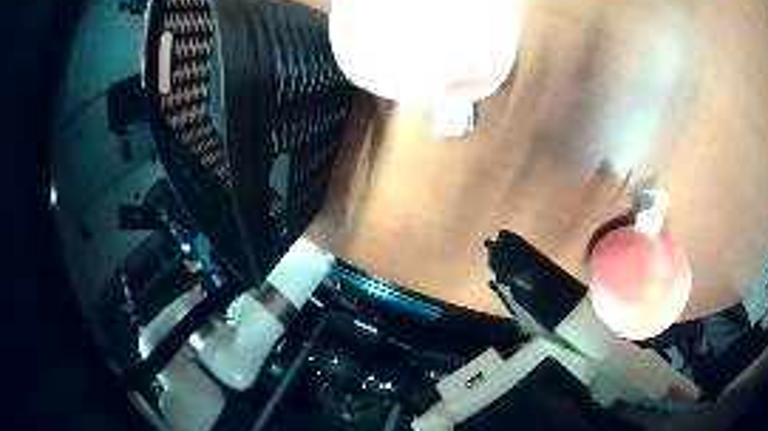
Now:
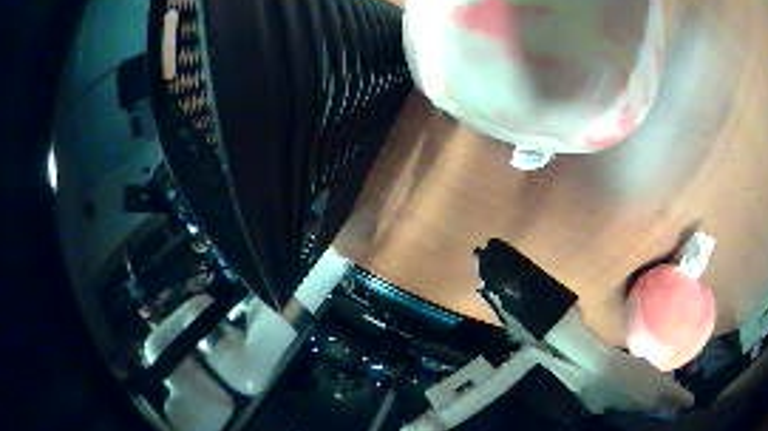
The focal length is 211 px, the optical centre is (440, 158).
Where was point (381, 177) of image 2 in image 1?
[344, 164]
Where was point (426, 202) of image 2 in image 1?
[382, 182]
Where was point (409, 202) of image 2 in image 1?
[368, 184]
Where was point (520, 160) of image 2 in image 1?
[440, 127]
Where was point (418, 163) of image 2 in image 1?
[370, 145]
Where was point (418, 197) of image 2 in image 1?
[374, 178]
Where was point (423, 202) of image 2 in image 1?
[379, 182]
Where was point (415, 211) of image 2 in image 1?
[374, 192]
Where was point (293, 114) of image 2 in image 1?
[259, 86]
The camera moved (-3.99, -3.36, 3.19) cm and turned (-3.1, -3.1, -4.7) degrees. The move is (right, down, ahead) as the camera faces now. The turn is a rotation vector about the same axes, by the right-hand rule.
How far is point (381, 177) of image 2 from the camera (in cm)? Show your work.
Same point in image 1: (344, 164)
Lens distortion: small
Corrected for the turn = (344, 164) rotated by (3.1, 3.1, 4.7) degrees = (358, 145)
Disparity in y = 145 - 177 = -32 px
Pixels from centre = 145 - 158 = -13 px
Depth = (focal length * move down - pixels from centre * move ahead) / disparity = (211 * (-3.36) - (-13) * 3.19) / (-32) = (-708.96 - (-41.47)) / (-32) = -667.49 / (-32) = 20.9 cm
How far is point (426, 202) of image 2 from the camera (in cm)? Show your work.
Same point in image 1: (382, 182)
Lens distortion: small
Corrected for the turn = (382, 182) rotated by (3.1, 3.1, 4.7) degrees = (393, 166)
Disparity in y = 166 - 202 = -36 px
Pixels from centre = 166 - 158 = 8 px
Depth = (focal length * move down - pixels from centre * move ahead) / disparity = (211 * (-3.36) - 8 * 3.19) / (-36) = (-708.96 - 25.52) / (-36) = -734.48 / (-36) = 20.4 cm
